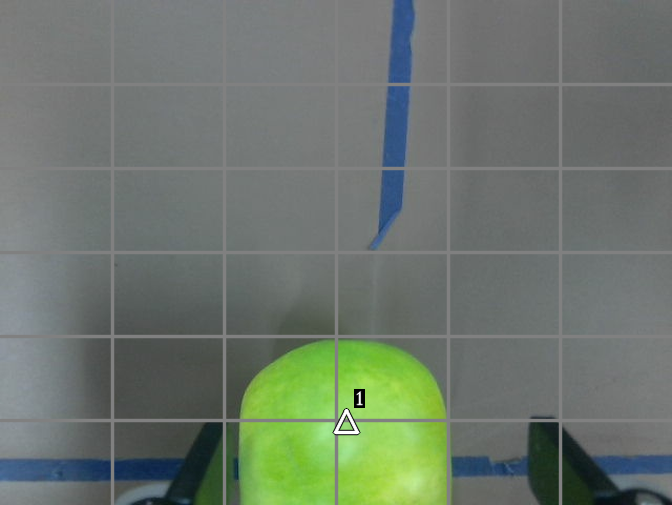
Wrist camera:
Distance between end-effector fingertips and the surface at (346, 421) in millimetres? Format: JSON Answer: {"answer_mm": 13}
